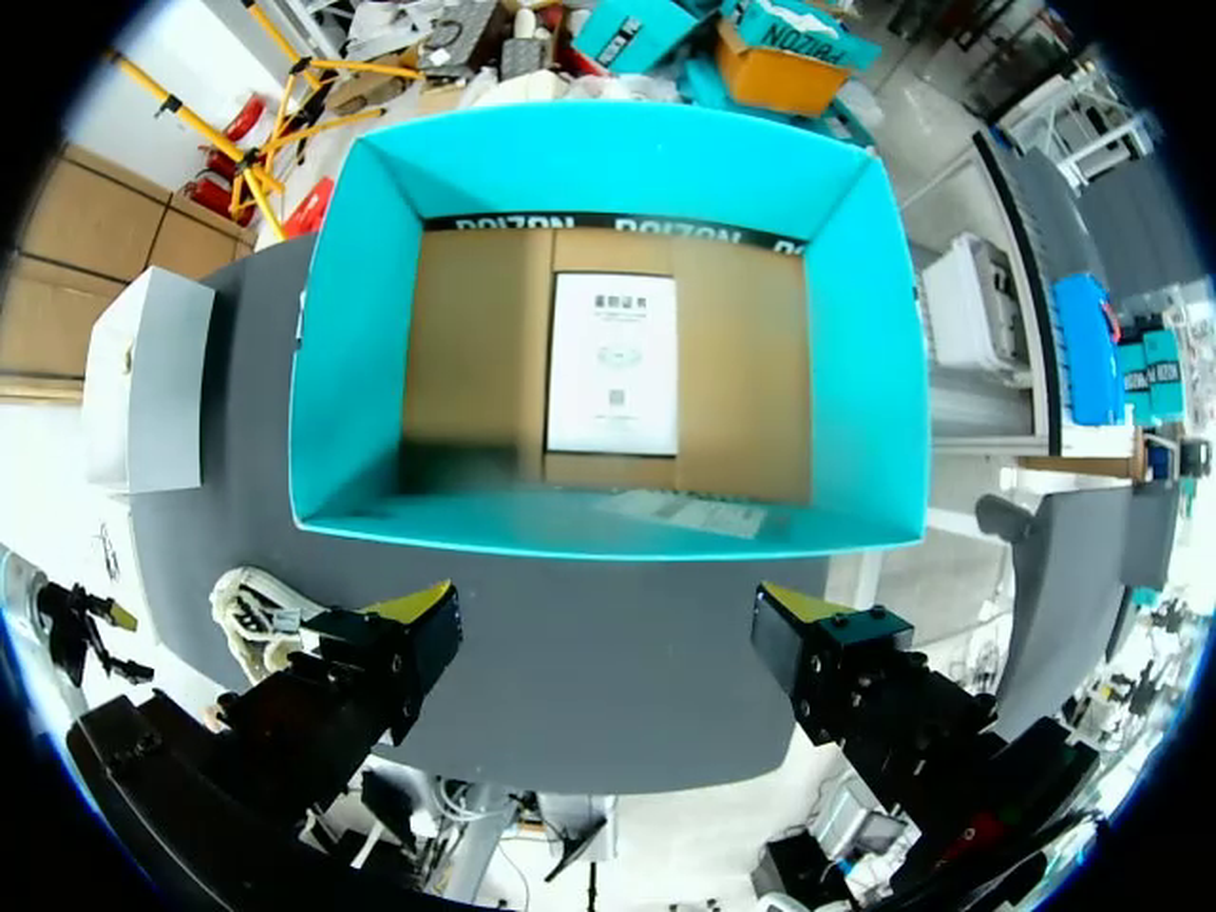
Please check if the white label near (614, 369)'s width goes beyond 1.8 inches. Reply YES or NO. YES.
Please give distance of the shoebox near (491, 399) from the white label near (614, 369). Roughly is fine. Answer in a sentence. The straight-line distance between the shoebox near (491, 399) and the white label near (614, 369) is 4 inches.
